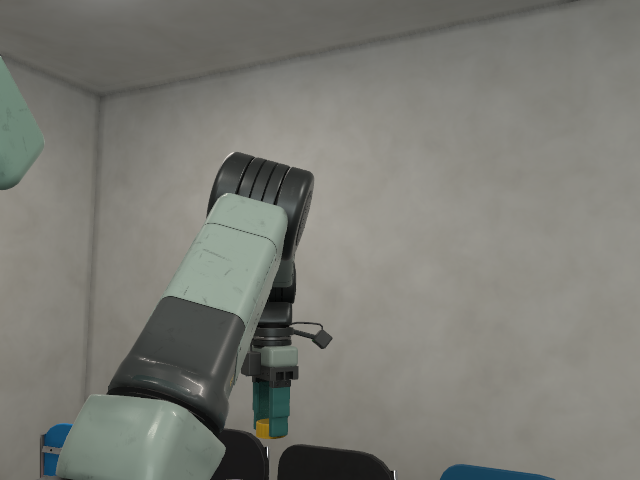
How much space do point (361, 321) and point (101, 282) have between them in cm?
189.7

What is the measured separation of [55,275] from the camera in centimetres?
366.6

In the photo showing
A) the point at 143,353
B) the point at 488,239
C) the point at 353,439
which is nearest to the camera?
the point at 143,353

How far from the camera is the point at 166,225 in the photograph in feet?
12.072

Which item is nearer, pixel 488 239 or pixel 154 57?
pixel 488 239

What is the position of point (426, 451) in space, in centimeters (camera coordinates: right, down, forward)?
(52.4, 104.1, 282.0)

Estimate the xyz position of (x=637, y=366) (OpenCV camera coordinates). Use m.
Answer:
(1.369, 0.545, 2.470)

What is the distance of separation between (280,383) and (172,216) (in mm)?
2954

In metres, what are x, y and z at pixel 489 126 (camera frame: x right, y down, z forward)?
(0.843, -0.565, 2.851)

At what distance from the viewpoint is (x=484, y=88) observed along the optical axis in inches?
113.42

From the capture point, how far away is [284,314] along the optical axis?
890 millimetres

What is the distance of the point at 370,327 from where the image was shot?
3.012 m

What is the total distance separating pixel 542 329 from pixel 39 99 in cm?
323.0

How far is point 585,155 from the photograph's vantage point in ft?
8.680

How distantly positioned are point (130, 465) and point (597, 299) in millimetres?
2592

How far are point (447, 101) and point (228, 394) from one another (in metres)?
2.730

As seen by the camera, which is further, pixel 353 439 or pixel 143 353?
pixel 353 439

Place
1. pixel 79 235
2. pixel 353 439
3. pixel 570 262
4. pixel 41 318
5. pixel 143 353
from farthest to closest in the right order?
pixel 79 235 → pixel 41 318 → pixel 353 439 → pixel 570 262 → pixel 143 353

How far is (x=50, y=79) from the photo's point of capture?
145.29 inches

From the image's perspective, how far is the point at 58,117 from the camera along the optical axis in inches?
147.03

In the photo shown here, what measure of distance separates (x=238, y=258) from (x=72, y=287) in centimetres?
364.3

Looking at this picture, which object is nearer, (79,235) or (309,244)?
(309,244)

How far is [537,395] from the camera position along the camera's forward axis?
2629mm
